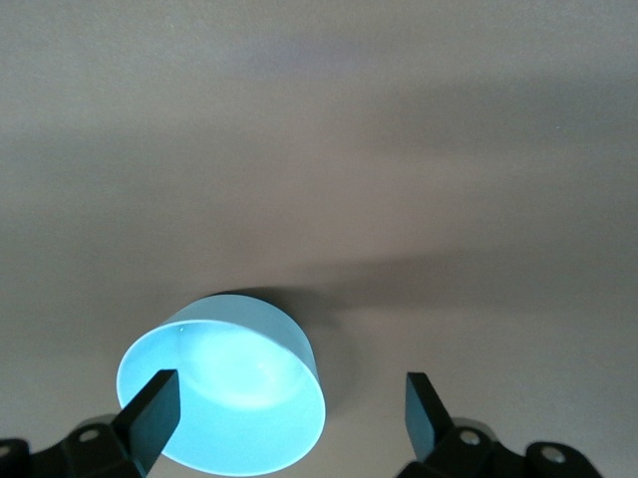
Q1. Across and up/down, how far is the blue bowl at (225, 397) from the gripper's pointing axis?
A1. left: 0.056 meters and down: 0.065 meters

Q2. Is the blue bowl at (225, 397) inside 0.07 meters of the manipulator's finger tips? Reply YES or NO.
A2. NO

